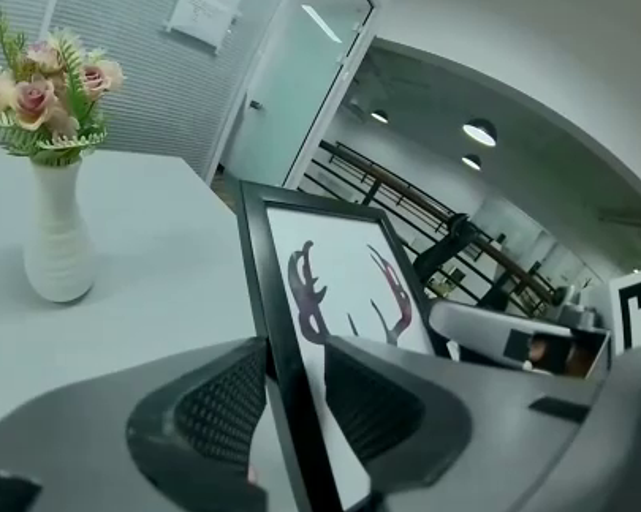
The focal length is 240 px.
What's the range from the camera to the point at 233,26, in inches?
34.9 inches
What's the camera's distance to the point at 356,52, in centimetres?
165.1 centimetres
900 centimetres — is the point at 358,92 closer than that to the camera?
Yes
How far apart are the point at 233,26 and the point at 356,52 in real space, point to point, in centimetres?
124.1 centimetres
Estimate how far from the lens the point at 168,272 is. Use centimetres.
38.6 centimetres
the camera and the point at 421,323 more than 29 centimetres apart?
No
